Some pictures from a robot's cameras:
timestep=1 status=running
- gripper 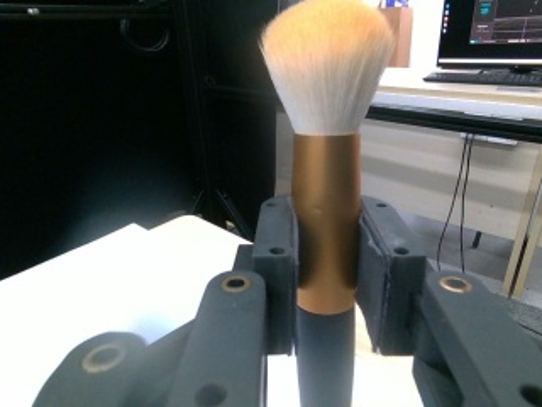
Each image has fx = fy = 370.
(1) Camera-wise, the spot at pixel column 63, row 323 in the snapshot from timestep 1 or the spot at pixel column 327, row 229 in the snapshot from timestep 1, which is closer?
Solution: spot at pixel column 327, row 229 in the snapshot from timestep 1
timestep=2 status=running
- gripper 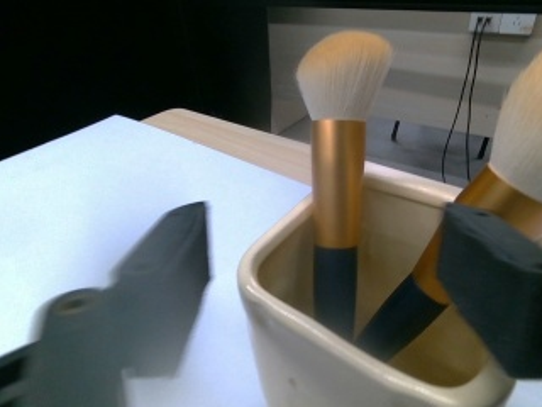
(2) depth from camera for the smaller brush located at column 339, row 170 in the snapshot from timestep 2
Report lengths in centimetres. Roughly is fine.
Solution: 13
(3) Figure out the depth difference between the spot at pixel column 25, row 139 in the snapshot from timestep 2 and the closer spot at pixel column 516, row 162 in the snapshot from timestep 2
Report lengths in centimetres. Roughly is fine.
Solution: 103
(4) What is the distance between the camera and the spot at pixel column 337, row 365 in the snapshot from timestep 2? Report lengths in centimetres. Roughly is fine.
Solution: 9
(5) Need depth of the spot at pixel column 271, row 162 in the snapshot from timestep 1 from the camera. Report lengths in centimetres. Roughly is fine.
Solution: 139
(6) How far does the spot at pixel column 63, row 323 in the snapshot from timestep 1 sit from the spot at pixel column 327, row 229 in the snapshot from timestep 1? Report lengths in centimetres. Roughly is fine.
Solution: 42
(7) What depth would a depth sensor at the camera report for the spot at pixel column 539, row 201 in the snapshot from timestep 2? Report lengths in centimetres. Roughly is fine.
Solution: 9
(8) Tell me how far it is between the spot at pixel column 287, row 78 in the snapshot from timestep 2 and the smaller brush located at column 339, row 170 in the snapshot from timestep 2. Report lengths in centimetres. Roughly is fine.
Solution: 162
